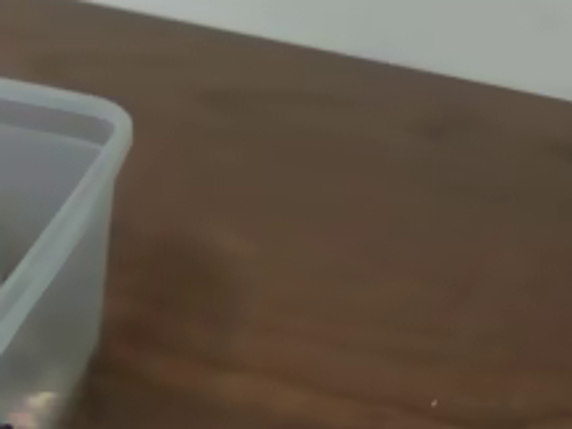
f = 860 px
Which one is less deep in the scene, the spot at x=199, y=213 or the spot at x=104, y=387?
[a] the spot at x=199, y=213
[b] the spot at x=104, y=387

[b] the spot at x=104, y=387

Checking: how far is the spot at x=131, y=348 from my camera right now?
[a] 167.7 centimetres
[b] 99.4 centimetres
[c] 59.0 centimetres
[d] 35.0 centimetres

[d] 35.0 centimetres

What's the z-distance of the spot at x=282, y=401 from the camera?
[a] 70.1 centimetres
[b] 33.3 centimetres

[b] 33.3 centimetres

